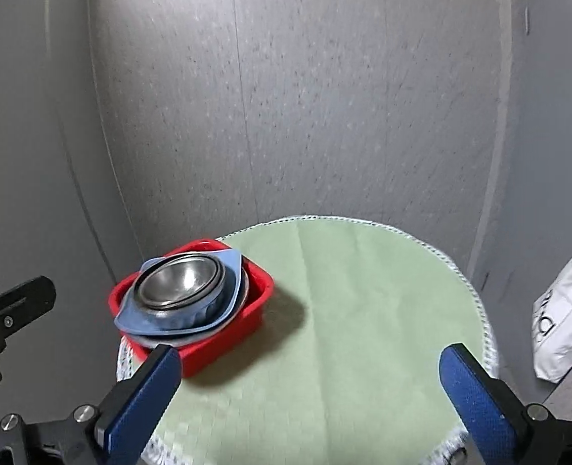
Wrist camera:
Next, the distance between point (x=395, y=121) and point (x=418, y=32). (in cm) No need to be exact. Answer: About 48 cm apart.
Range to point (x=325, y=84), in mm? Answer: 1345 mm from the camera.
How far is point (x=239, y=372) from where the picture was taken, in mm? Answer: Looks like 477 mm.
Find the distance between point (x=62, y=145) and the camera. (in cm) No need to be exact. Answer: It's roughly 114 cm from the lens.
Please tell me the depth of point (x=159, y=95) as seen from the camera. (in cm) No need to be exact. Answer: Maybe 140 cm.
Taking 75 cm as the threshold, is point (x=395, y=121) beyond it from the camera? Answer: yes
